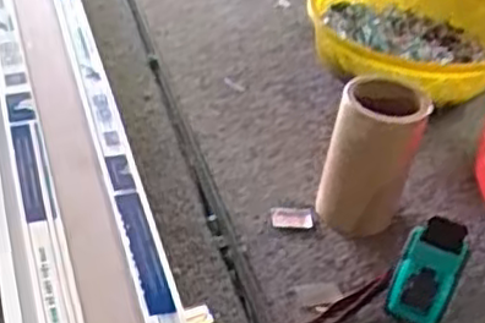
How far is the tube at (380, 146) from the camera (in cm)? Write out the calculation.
Edges: (396, 80), (344, 236)
Real span ≈ 11.8 cm
Apparent span = √((396 - 344)² + (236 - 80)²) = 164 px
Focal length ≈ 800 px
Depth = focal length · real span / apparent span = 800 · 11.8 / 164 = 57.6 cm
